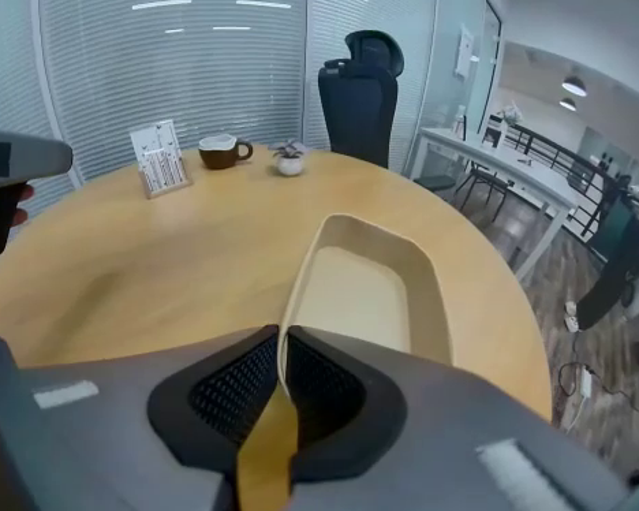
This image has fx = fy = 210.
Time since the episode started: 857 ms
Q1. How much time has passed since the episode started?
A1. 857 ms

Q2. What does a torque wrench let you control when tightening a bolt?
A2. It lets you control how much turning force is applied to the bolt.

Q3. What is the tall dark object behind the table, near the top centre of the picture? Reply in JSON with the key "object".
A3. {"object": "office chair"}

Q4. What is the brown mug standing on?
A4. The brown mug is standing on the round wooden table.

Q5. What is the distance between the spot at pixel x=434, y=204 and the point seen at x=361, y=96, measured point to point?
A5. about 43.9cm

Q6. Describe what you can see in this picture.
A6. Your gripper is holding the edge of a beige tray over a round wooden table in an office, with a mug, a small potted plant and a printed card stand on the table and an office chair behind it.

